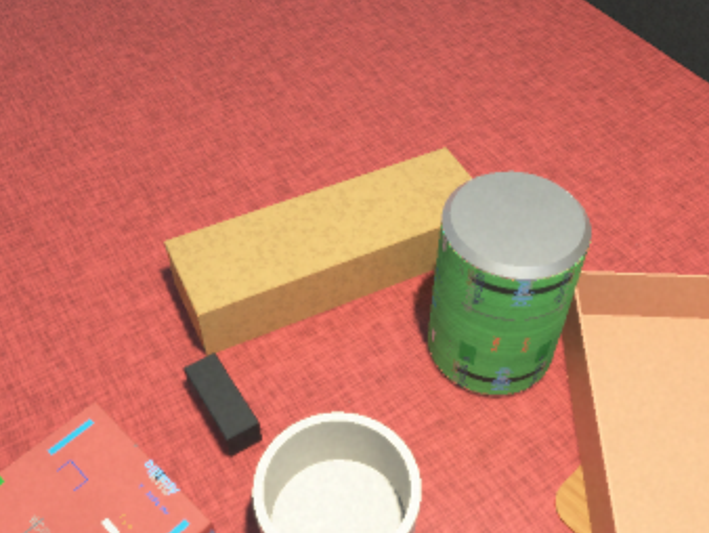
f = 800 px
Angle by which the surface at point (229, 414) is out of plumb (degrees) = 89
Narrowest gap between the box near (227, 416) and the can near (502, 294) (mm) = 108
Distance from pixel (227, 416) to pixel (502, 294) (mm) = 158
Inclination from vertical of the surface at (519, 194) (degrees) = 90
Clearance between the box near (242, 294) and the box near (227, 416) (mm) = 13
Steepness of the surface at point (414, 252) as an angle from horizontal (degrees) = 90
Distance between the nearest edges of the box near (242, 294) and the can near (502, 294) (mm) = 29
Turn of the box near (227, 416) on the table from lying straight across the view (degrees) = 57
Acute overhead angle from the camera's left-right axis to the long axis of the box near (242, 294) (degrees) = 26
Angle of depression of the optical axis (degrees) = 49
